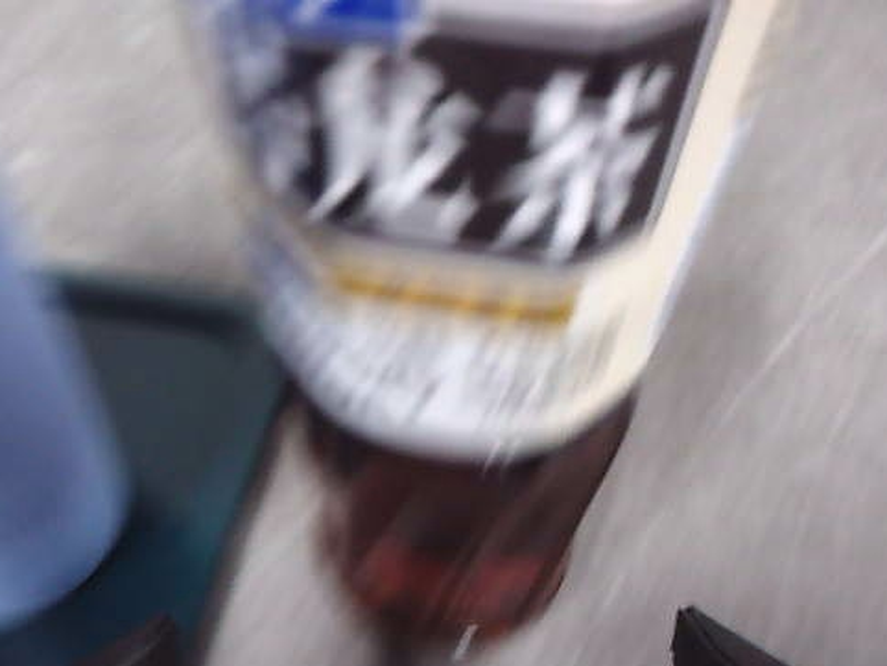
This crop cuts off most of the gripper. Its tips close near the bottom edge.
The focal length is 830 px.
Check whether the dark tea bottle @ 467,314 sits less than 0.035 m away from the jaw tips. no
